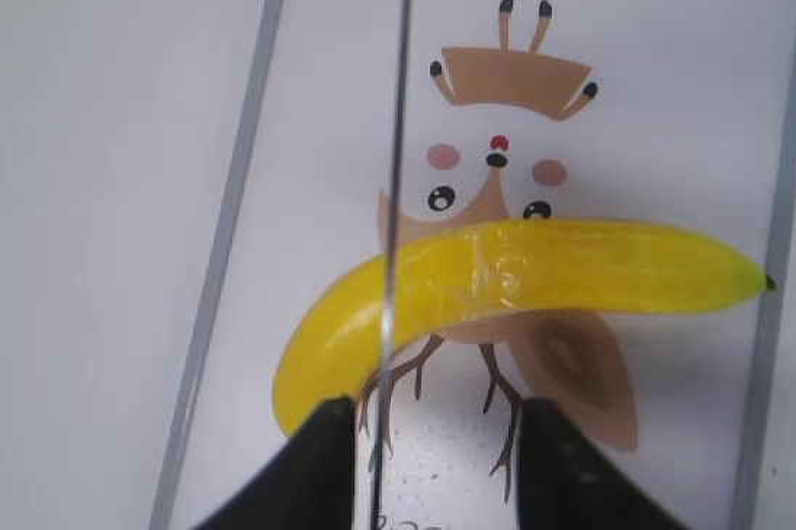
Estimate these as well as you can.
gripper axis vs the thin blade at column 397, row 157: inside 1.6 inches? yep
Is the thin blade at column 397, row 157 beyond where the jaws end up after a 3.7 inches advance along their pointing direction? yep
